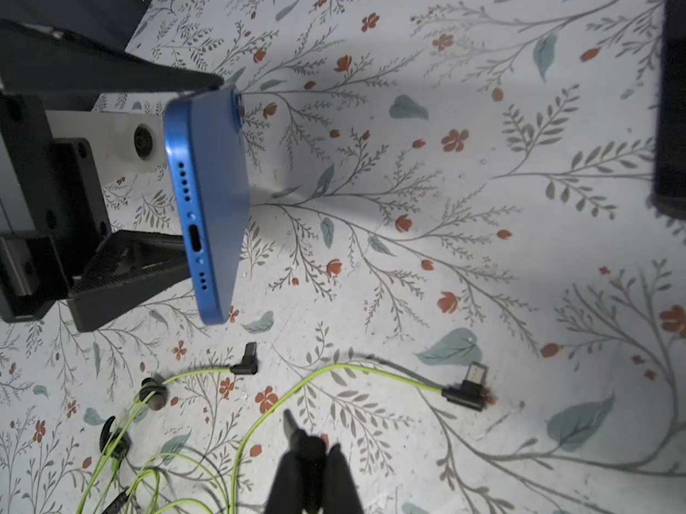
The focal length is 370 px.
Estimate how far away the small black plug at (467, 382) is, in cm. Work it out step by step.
Physical span ≈ 2.1 cm
Edge pixels: (460, 405), (474, 363)
Apparent span = √((474 − 460)² + (405 − 363)²) = 44 px
Distance = focal length × physical span / apparent span = 370 × 2.1 / 44 = 17.7 cm
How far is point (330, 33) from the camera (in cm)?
32.4
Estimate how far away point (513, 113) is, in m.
0.23
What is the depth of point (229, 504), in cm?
22.9
